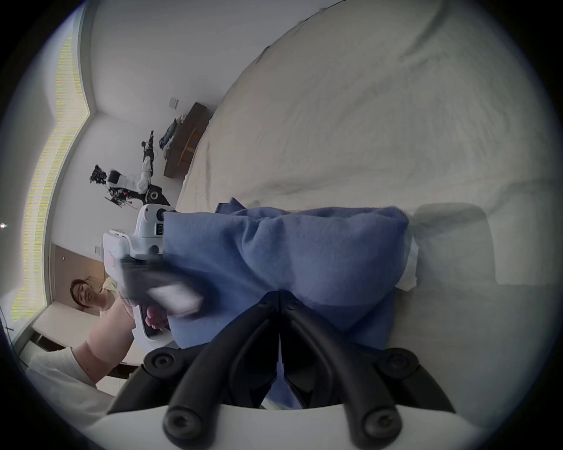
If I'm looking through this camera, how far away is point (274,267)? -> ~10.5 centimeters
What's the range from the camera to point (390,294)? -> ~7.7 centimeters
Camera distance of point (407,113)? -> ~8.0 centimeters
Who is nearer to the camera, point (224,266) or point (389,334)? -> point (389,334)
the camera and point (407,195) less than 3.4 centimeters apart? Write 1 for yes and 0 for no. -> 0
